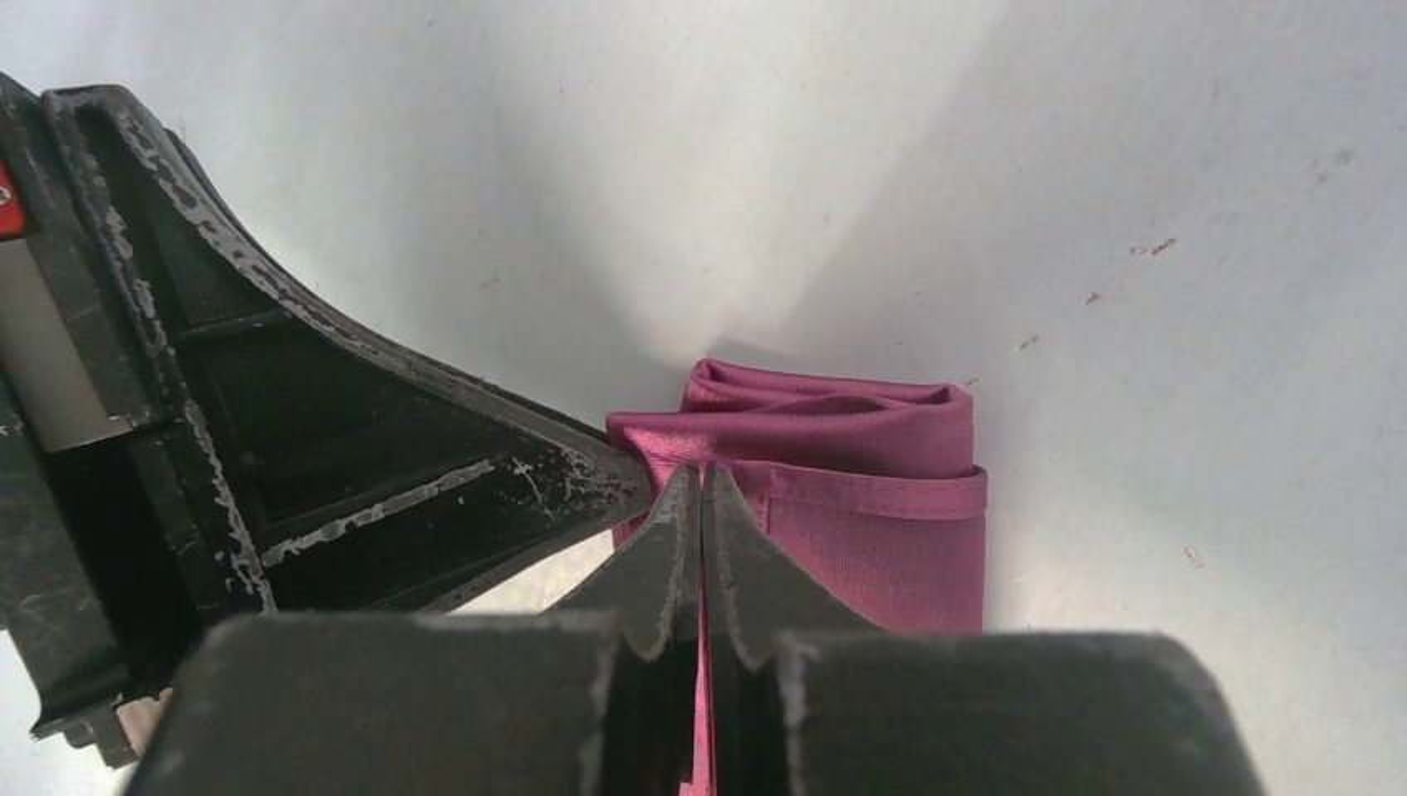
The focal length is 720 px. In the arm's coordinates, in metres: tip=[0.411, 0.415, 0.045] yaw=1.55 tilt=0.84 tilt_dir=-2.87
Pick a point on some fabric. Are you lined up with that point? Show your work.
Fabric: at (842, 451)
Spot straight below the gripper: (737, 457)
Gap right in the image ≈ 0.028 m
Gap up in the image ≈ 0.007 m
Image right, in the arm's axes = (cos(yaw), sin(yaw)) = (cos(1.55), sin(1.55)) = (0.021, 1.000)
Image up, in the arm's axes = (-sin(yaw), cos(yaw)) = (-1.000, 0.021)
Move = gap right * image right + gap up * image up = 0.028 * (0.021, 1.000) + 0.007 * (-1.000, 0.021) = (-0.006, 0.028) m
Target = tip + move = (0.411, 0.415) + (-0.006, 0.028) = (0.405, 0.443) m
Distance to move = sqrt((-0.006)^2 + 0.028^2) = 0.029 m
Lined up (within 0.02 m)? 0.029 >= 0.02, so no
